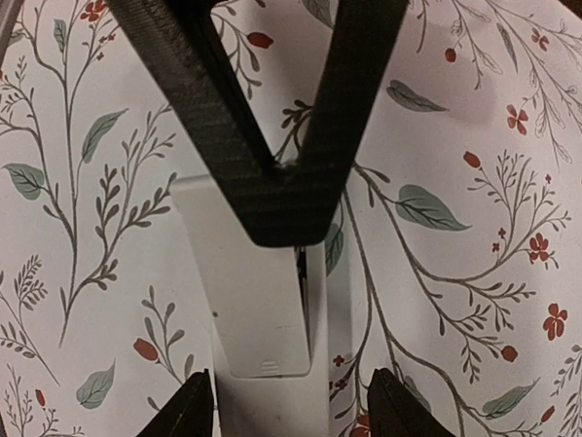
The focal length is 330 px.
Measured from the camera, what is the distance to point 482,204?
118mm

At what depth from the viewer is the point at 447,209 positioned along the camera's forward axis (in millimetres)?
118

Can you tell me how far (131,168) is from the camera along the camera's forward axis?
4.71 inches

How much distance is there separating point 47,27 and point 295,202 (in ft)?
0.609

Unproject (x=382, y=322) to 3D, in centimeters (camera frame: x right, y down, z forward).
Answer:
(3.3, 3.8, 11.3)

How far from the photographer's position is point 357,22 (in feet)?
0.130

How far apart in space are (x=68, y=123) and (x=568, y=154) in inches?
9.27

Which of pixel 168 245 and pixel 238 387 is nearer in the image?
pixel 238 387

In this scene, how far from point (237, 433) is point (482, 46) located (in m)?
0.188

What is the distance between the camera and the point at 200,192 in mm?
67

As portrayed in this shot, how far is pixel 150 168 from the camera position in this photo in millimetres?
120

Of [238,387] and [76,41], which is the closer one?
[238,387]

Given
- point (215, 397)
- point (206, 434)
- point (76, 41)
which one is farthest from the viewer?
point (76, 41)

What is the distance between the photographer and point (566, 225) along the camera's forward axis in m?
0.117

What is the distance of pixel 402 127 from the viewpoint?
0.121 m

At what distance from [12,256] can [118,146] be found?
0.076 m

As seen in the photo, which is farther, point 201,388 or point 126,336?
point 126,336

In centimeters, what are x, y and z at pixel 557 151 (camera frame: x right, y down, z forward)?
(12.6, -3.2, 12.1)

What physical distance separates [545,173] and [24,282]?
0.240 metres

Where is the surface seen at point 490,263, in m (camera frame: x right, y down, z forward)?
(0.079, 0.018, 0.115)

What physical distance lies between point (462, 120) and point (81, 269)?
0.168 metres

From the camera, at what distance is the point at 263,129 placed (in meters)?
0.120

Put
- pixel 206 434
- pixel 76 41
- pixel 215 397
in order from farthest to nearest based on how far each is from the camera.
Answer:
pixel 76 41
pixel 215 397
pixel 206 434
